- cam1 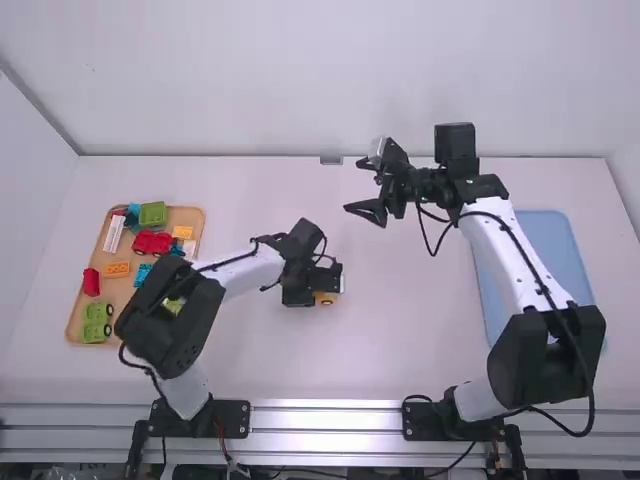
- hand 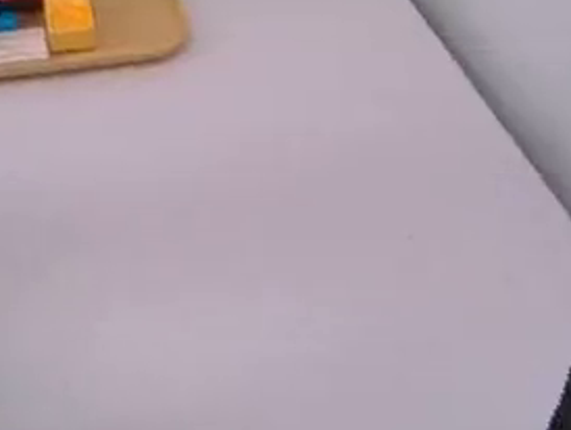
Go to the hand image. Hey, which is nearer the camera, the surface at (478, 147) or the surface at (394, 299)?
It looks like the surface at (394, 299) is nearer.
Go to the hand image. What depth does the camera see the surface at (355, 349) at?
It's roughly 45.6 centimeters from the lens.
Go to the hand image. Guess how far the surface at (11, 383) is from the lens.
41.2 centimeters.
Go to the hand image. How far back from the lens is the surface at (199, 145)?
It's roughly 52.7 centimeters from the lens.
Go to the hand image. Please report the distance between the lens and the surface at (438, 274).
49.5 centimeters or so.
